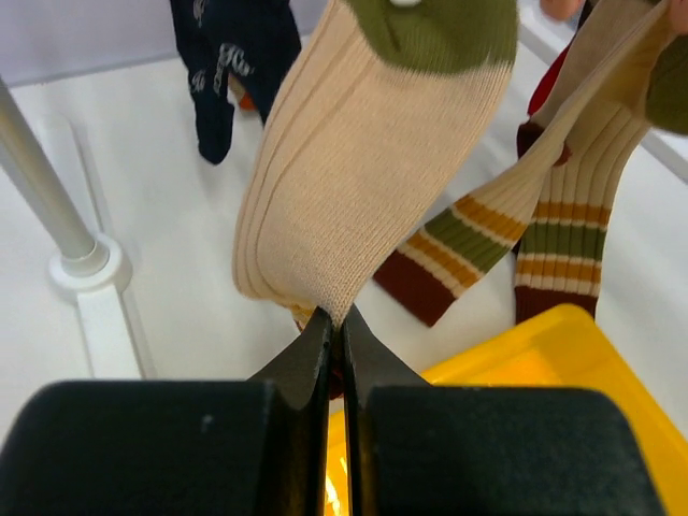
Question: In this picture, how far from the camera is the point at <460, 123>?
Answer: 11.0 centimetres.

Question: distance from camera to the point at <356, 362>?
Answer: 8.9 centimetres.

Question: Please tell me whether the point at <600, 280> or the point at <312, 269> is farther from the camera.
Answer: The point at <600, 280>.

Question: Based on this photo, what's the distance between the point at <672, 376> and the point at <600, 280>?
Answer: 10.5 centimetres.

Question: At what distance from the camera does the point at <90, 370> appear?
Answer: 32.7 centimetres.

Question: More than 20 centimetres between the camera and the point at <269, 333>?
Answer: Yes.

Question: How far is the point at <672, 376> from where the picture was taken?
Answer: 37.2 centimetres.

